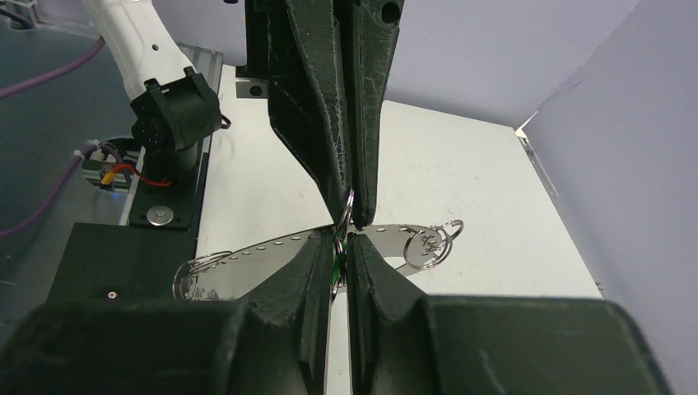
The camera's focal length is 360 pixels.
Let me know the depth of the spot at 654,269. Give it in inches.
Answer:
24 in or so.
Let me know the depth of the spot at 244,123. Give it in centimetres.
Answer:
Approximately 60 cm.
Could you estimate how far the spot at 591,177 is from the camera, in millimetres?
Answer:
Roughly 749 mm.
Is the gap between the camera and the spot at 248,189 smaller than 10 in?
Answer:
No
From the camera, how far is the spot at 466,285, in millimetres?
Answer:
It's 559 mm away.
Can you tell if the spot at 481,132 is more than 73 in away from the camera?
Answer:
No
